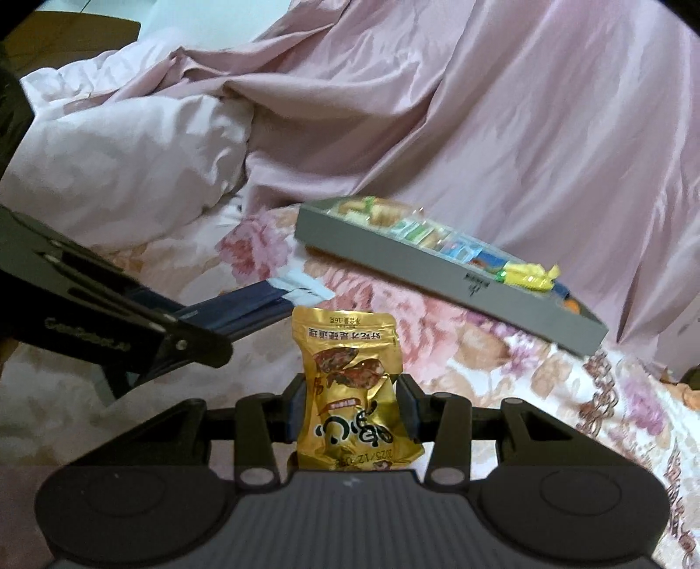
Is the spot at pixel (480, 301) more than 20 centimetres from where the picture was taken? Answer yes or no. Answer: Yes.
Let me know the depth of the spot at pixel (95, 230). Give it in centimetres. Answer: About 22.3 centimetres.
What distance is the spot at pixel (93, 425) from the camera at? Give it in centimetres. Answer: About 14.3 centimetres.
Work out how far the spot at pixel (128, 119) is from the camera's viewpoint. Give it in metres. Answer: About 0.224 metres.
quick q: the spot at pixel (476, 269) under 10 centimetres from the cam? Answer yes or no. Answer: No.
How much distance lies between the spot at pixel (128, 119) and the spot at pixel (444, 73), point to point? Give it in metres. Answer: About 0.418 metres.
